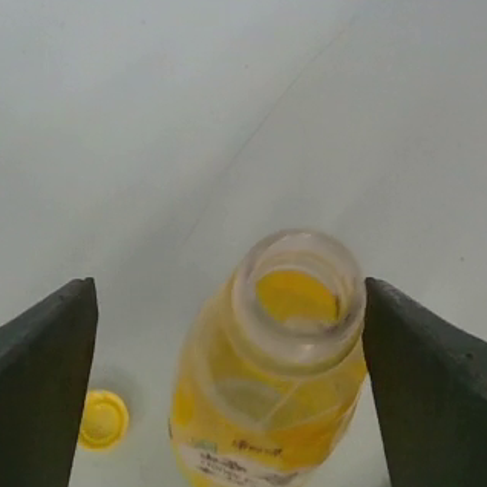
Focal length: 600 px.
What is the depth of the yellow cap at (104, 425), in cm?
30.0
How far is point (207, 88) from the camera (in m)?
0.424
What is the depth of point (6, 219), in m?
0.369
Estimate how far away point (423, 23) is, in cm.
46.3
